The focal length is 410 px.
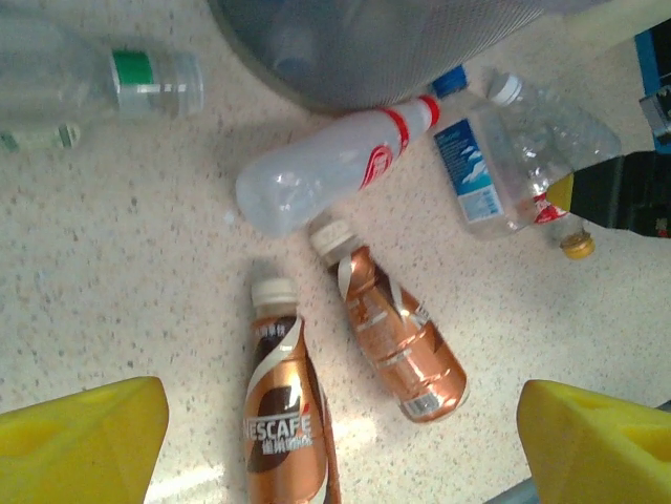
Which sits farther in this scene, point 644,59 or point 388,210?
point 644,59

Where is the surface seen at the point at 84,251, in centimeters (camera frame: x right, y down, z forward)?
(-15.7, 0.0, 25.2)

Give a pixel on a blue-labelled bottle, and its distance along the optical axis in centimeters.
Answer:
(472, 169), 36.2 centimeters

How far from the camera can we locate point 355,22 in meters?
0.231

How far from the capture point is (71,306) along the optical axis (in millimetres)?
246

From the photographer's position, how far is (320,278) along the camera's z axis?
326 millimetres

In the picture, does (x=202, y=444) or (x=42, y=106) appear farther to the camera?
(x=202, y=444)

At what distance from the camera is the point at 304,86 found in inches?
12.02

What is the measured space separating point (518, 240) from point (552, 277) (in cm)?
6.6

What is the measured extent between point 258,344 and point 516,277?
294mm

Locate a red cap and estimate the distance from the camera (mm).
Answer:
(433, 108), 363 mm

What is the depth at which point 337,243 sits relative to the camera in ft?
0.993

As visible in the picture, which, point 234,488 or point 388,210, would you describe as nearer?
point 234,488

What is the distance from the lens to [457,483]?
1.195 feet

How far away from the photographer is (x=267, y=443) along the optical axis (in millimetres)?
243

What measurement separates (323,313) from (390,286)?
0.195 ft

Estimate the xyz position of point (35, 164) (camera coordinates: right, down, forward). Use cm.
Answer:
(-18.3, -5.3, 24.6)

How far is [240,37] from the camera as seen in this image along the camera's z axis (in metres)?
0.293

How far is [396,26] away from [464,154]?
0.537 feet
